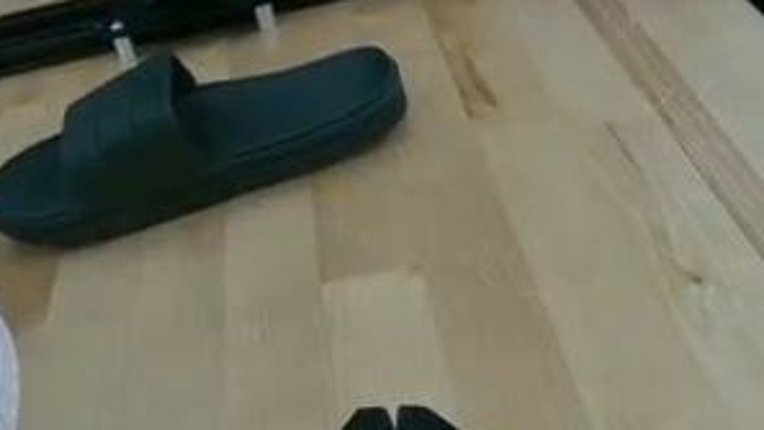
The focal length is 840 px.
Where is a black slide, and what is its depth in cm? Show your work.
Location: (165, 145)
Edge pixels: (165, 55), (214, 202)
Size in the image = √((214 − 165)² + (202 − 55)²) = 155 px
Actual size ≈ 8.3 cm
Depth = focal length × actual size ÷ size in the image = 840 × 8.3 ÷ 155 = 45.0 cm
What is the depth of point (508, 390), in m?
0.33
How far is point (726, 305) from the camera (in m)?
0.34
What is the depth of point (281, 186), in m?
0.46
